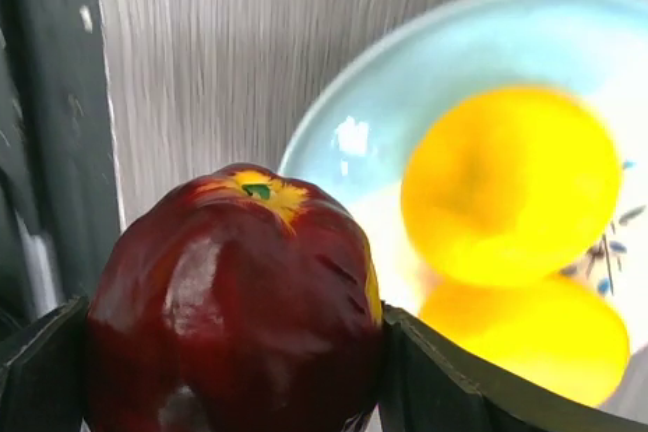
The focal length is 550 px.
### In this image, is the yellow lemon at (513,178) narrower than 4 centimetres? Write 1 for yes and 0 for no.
0

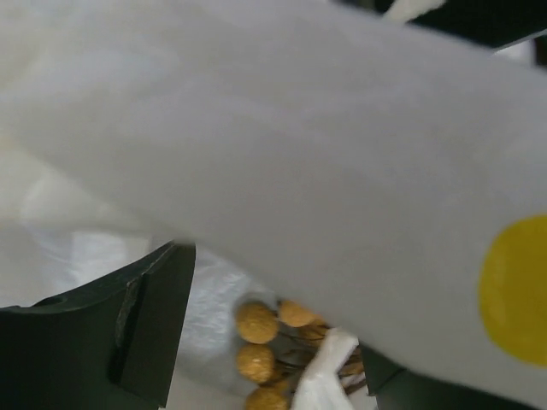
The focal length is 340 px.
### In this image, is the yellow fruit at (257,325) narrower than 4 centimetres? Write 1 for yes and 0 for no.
1

